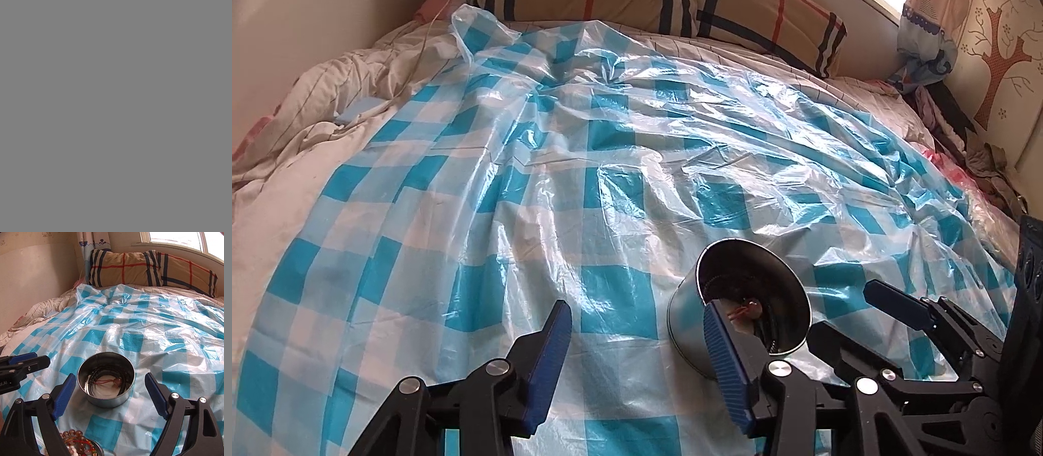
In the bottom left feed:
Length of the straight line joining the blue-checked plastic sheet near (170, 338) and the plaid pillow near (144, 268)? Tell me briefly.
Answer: Straight line: 69.9 centimeters.
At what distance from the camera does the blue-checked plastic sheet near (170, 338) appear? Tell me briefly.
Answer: Maybe 24.3 centimeters.
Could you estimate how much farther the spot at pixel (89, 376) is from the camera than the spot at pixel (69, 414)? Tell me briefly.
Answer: Roughly 5.1 centimeters farther from the camera.
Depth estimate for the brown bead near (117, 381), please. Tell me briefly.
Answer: Approximately 18.9 centimeters.
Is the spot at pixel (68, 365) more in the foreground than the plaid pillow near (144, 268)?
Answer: yes
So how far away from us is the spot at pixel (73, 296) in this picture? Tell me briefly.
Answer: Roughly 69.7 centimeters from the viewpoint.
